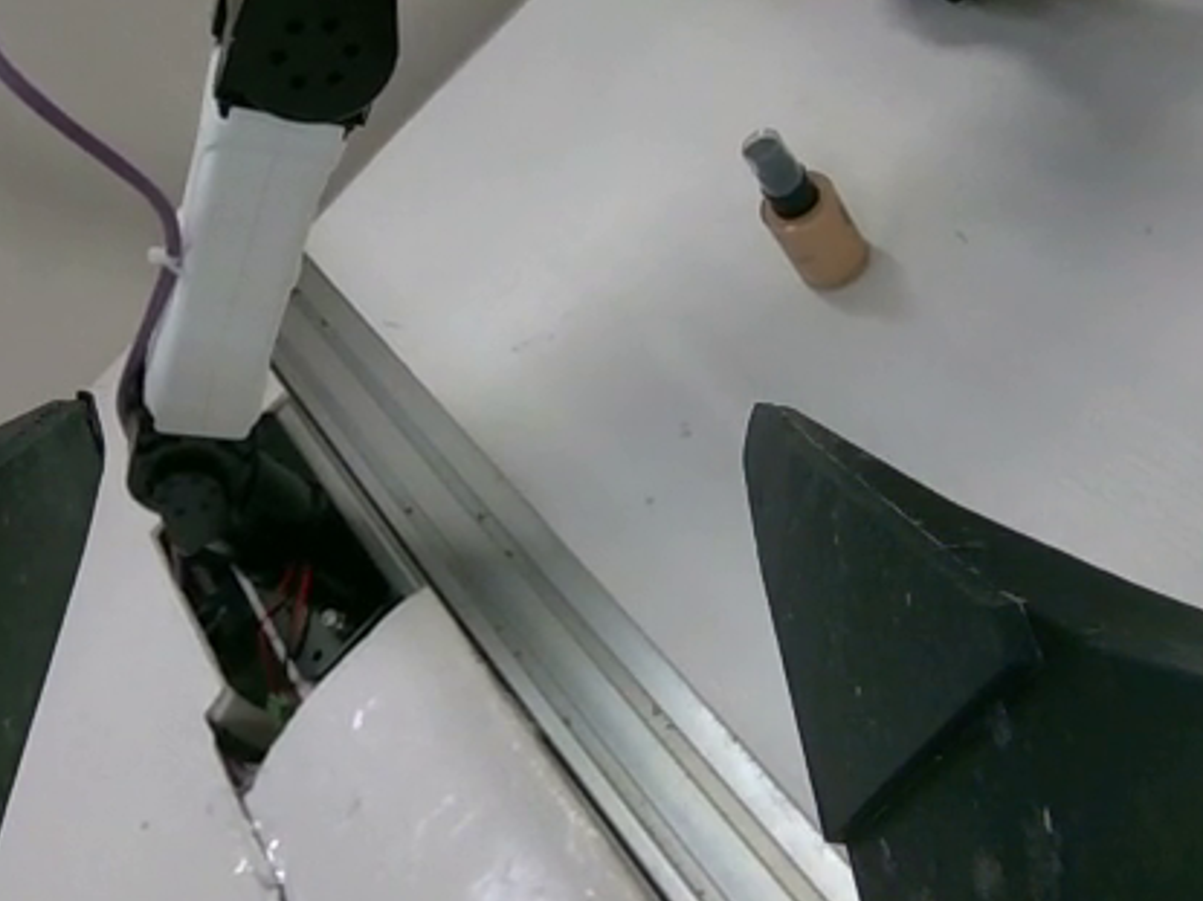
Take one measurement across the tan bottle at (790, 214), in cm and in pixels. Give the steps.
Real size ≈ 3.5 cm
Opposite edges: (767, 228), (835, 189)
Size in pixels = √((835 − 767)² + (228 − 189)²) = 78 px
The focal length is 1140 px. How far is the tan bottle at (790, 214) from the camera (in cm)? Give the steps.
Distance from the camera = focal length × real size ÷ size in pixels = 1140 × 3.5 ÷ 78 = 51.2 cm
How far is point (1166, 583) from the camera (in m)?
0.408
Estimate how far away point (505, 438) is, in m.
0.633
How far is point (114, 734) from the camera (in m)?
0.678
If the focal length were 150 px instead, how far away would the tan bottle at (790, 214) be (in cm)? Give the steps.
Distance from the camera = focal length × real size ÷ size in pixels = 150 × 3.5 ÷ 78 = 6.7 cm
